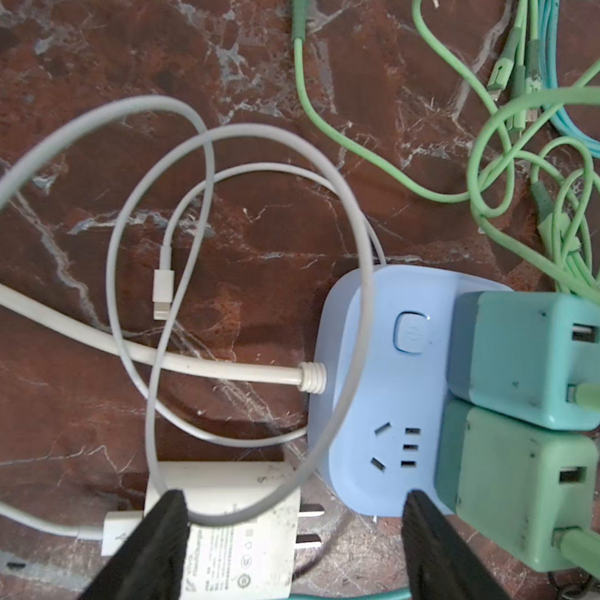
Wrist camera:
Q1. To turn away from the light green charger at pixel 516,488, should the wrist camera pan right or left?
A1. Left

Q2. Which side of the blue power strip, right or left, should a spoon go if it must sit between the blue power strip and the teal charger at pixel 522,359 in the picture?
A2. Right

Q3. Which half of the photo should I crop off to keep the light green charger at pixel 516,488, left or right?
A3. Left

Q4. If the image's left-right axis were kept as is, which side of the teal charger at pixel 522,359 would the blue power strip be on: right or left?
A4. Left

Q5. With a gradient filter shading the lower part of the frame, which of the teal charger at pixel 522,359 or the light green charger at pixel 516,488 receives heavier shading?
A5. The light green charger

